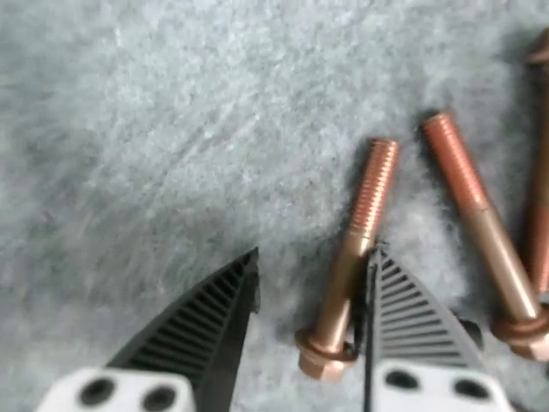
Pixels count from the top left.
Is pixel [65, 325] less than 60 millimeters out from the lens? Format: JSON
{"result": false}
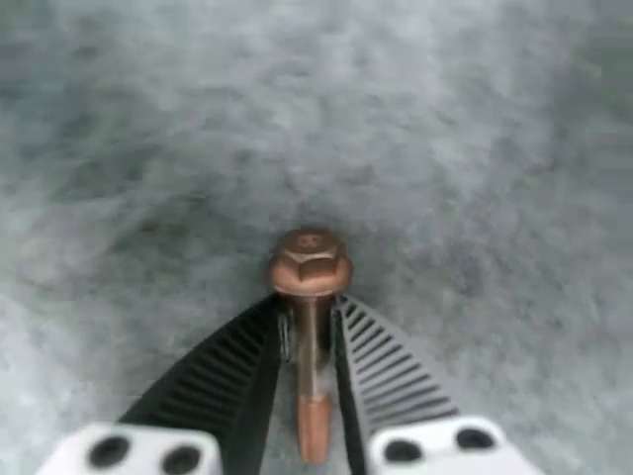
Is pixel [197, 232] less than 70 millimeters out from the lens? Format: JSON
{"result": false}
